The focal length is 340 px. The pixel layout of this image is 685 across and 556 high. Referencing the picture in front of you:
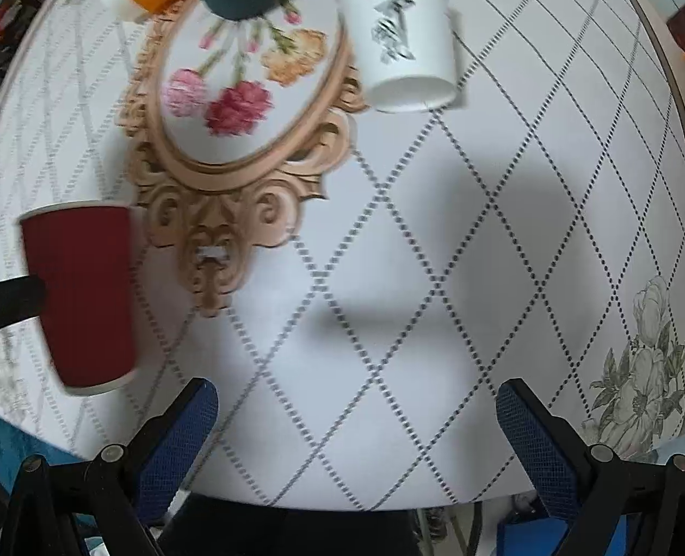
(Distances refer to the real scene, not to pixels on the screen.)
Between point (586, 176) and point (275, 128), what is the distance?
0.23 meters

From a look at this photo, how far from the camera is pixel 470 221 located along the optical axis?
0.20 meters

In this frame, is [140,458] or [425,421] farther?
[425,421]

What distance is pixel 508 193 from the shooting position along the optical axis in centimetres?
19.7

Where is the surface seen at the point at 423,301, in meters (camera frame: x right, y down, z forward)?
(0.049, 0.015, 0.201)

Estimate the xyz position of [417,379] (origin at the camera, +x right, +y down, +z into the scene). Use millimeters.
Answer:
(47, 63, 200)

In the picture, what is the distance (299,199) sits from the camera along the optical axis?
207 mm

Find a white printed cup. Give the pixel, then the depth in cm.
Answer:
(400, 35), 14.4 cm

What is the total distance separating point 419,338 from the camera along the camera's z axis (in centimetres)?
20.1

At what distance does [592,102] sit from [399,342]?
0.25m

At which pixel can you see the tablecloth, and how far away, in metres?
(468, 241), 0.199 metres

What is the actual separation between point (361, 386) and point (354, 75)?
0.21 metres

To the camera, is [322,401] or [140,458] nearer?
[140,458]

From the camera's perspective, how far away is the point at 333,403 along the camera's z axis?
8.03 inches

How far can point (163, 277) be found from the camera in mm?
214

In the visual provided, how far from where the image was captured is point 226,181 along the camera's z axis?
0.21m

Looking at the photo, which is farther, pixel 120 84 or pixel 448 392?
pixel 120 84

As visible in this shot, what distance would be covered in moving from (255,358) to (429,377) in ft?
0.37

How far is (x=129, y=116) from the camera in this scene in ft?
0.72
